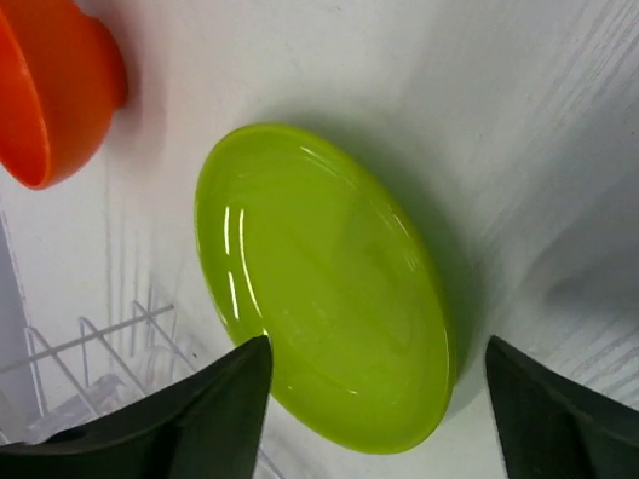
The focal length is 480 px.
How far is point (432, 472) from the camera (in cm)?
22.1
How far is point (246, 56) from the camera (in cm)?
19.3
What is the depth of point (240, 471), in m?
0.118
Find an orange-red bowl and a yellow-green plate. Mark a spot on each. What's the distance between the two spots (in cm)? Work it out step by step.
Orange-red bowl: pixel (38, 81), depth ≈ 19.9 cm
Yellow-green plate: pixel (328, 283), depth ≈ 20.9 cm
Offset in the image plane ≈ 14.9 cm
Depth offset = 20.9 - 19.9 = 1.0 cm
Straight-line distance = √(offset in the image plane² + depth offset²) = √(14.9² + 1.0²) = 14.9 cm
